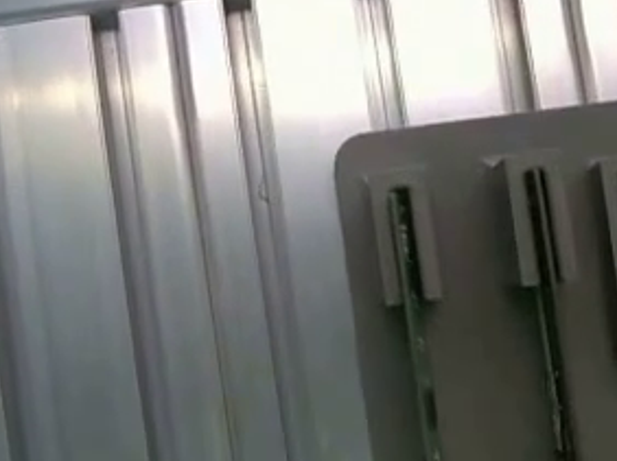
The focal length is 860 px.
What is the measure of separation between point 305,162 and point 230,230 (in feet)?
0.10

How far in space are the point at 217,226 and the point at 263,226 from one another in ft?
0.04

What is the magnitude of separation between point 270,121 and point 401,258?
0.06m

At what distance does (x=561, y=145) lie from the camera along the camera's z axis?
0.25 metres

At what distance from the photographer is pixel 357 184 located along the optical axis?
0.25 m

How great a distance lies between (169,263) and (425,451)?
0.303ft

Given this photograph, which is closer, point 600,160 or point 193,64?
point 600,160

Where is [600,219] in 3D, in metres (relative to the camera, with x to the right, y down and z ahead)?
(0.084, -0.003, 0.241)

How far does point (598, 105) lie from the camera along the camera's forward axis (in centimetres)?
24.6

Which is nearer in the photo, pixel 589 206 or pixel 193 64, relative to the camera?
pixel 589 206

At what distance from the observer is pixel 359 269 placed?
0.25 metres

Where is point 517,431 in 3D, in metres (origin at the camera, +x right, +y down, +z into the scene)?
(0.059, 0.057, 0.239)

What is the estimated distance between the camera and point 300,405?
0.827 ft

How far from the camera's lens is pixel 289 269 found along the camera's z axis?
0.832 feet

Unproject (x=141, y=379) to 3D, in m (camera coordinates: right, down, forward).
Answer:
(-0.048, 0.044, 0.257)

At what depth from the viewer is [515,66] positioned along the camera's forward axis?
0.26m

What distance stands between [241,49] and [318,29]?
0.081ft

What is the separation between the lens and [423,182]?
225mm

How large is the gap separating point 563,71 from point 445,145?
0.144ft

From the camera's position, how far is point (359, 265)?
248mm

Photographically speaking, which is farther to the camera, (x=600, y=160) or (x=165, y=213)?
(x=165, y=213)
